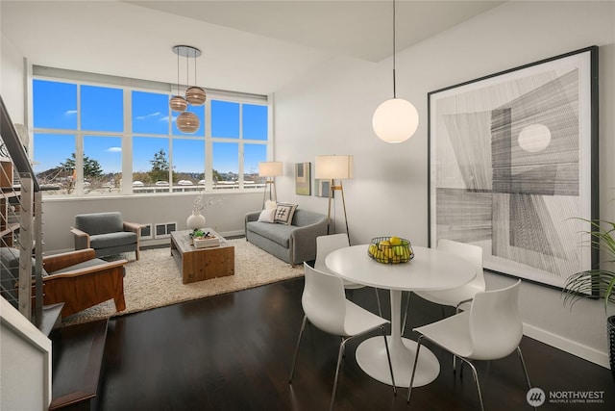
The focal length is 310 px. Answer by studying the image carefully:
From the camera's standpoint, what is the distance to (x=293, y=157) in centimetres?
639

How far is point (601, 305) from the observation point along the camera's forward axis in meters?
2.21

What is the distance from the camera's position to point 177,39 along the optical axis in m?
4.14

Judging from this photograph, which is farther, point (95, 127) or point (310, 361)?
point (95, 127)

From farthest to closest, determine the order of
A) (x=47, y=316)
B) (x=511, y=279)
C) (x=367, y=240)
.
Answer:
(x=367, y=240) → (x=511, y=279) → (x=47, y=316)

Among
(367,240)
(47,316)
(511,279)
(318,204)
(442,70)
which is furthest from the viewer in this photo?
(318,204)

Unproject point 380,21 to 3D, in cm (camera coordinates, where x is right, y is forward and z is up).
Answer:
(71, 301, 179)

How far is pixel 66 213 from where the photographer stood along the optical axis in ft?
17.5

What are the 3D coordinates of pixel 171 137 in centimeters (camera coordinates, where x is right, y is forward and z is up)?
(-283, 641, 142)

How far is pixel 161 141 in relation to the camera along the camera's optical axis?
6.34 m

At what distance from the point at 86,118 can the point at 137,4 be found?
399 cm

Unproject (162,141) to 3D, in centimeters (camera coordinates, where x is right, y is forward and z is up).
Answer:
(-298, 635, 133)

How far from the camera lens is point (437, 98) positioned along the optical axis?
3.30 m

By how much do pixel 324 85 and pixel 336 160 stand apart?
71.8 inches

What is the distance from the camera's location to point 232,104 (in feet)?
23.2

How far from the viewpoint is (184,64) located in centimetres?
514

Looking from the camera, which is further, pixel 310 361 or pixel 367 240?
pixel 367 240

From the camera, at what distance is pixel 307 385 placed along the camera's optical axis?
6.55ft

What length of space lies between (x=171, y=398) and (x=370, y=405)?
120 cm

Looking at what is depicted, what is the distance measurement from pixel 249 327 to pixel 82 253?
2066 mm

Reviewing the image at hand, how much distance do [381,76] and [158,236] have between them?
16.4 feet

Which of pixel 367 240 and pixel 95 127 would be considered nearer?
pixel 367 240

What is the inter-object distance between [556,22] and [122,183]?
21.8 feet
